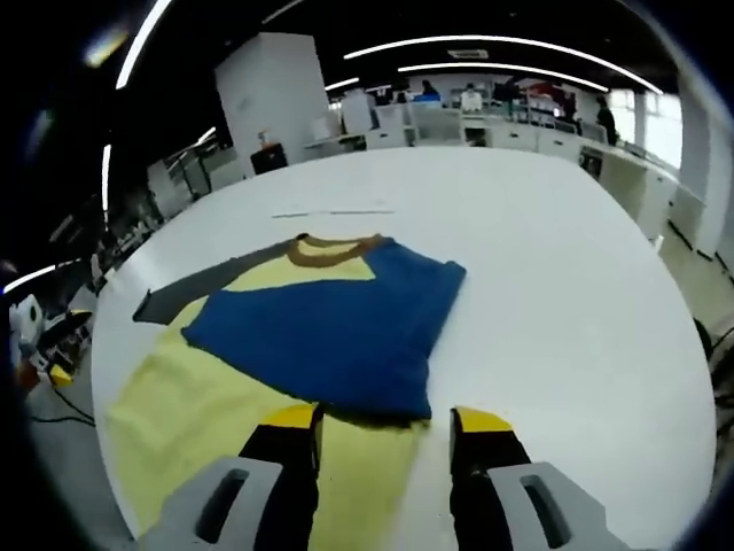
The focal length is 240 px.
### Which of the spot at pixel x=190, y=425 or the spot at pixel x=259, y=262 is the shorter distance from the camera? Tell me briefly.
Closer: the spot at pixel x=190, y=425

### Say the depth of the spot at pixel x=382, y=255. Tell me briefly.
Maybe 27.4 cm.

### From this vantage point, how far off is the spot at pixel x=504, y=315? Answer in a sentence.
It's about 18.8 cm away.

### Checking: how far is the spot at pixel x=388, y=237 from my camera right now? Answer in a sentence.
That's 29.7 cm.

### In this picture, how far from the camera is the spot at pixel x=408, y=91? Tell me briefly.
Roughly 339.5 cm.

